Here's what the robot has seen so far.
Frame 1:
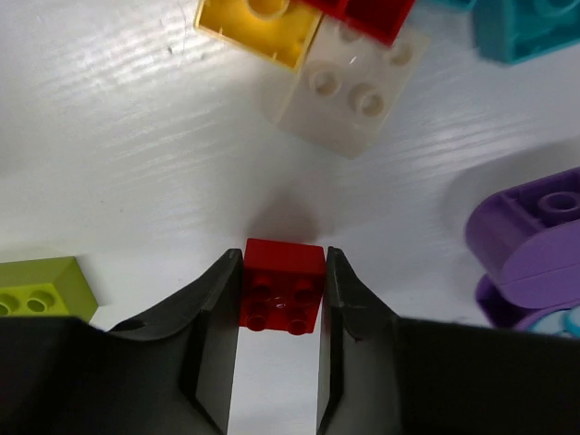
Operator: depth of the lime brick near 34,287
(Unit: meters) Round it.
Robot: 0.15
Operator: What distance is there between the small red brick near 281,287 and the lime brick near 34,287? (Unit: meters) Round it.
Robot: 0.11
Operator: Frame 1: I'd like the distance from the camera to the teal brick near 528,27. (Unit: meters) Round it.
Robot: 0.10
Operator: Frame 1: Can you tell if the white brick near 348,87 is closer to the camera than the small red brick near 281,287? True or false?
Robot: true
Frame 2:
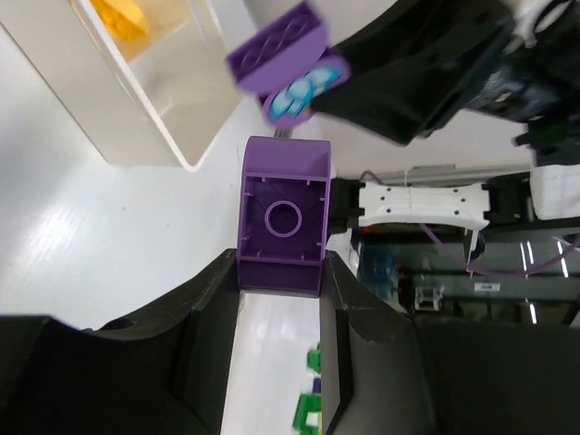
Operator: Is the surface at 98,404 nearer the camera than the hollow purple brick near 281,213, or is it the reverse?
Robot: surface at 98,404
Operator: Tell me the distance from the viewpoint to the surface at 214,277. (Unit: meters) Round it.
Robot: 0.11
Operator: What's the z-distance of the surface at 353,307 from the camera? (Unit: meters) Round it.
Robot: 0.09
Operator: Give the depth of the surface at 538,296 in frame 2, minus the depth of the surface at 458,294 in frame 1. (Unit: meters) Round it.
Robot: 4.26
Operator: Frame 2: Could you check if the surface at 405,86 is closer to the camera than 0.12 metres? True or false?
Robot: false
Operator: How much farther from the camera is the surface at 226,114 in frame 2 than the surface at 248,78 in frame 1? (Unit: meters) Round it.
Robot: 0.24
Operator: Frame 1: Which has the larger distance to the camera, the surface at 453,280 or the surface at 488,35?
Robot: surface at 453,280
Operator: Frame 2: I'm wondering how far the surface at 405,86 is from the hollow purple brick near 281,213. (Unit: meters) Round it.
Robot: 0.16
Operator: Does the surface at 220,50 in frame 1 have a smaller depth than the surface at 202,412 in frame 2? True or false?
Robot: false
